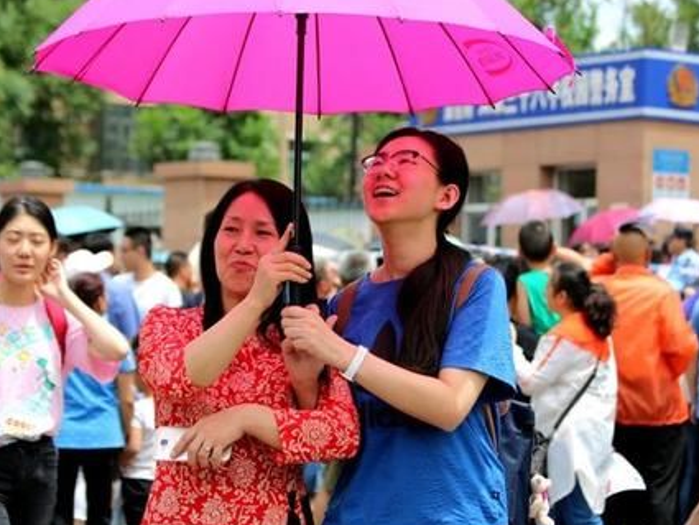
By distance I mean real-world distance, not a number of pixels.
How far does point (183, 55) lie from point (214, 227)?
2.88ft

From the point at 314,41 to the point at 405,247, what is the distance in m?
0.95

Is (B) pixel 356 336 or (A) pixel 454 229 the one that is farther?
(A) pixel 454 229

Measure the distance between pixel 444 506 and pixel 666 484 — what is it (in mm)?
5944

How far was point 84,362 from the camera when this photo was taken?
664 centimetres

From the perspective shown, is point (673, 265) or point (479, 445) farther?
point (673, 265)

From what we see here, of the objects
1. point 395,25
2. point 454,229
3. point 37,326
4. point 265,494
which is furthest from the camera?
point 454,229

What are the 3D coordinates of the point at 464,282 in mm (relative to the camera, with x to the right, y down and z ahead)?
(305, 52, 4202)

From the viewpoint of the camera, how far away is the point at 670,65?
25.8 meters

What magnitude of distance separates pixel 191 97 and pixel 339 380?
1346 mm

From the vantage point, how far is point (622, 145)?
1014 inches

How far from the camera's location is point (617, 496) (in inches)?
396

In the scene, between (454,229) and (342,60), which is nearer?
(342,60)

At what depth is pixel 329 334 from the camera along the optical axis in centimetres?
394

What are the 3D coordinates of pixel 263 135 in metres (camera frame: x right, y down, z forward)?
(-3.46, -5.12, 64.16)

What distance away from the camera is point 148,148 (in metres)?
66.5

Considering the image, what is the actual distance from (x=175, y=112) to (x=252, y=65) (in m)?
60.7

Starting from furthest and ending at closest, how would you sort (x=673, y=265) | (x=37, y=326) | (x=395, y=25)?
(x=673, y=265) > (x=37, y=326) > (x=395, y=25)

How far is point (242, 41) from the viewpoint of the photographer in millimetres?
4996

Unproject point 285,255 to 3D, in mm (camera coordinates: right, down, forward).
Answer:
(-161, -17, 3994)

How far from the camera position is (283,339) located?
413 cm

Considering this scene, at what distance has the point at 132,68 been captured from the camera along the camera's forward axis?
4.96 meters

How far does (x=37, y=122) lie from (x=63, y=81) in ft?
6.95
